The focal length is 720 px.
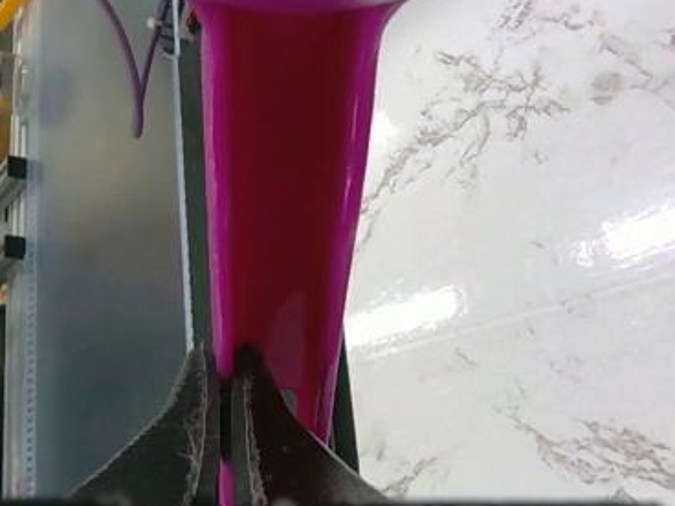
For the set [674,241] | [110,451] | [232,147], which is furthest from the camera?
[110,451]

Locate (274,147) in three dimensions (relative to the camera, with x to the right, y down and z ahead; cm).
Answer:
(-1.0, -1.6, 10.8)

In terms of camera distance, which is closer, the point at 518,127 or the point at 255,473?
the point at 255,473

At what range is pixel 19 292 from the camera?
855mm

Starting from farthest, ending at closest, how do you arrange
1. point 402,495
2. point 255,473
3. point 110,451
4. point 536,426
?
point 110,451, point 402,495, point 536,426, point 255,473

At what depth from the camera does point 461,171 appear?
0.354 meters

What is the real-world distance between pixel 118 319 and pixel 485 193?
39.2 centimetres

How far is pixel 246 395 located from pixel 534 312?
224mm

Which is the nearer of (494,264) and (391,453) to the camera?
(494,264)

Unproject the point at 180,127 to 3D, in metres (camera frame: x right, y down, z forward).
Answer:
(-0.127, -0.102, 0.571)

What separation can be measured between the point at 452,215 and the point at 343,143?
0.823 feet

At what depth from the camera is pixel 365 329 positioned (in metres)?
0.390

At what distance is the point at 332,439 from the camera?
40.8 centimetres

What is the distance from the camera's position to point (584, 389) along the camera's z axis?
295 mm

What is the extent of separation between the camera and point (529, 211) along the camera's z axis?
0.324 metres

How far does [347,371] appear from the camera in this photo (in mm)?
399

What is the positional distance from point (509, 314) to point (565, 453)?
62mm

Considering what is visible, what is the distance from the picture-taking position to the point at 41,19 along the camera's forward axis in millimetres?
909

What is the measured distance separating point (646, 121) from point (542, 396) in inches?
4.54

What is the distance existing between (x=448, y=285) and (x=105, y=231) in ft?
1.369

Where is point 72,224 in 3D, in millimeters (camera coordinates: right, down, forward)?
(-283, -31, 738)

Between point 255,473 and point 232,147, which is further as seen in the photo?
point 232,147

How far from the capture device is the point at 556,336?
30.7cm
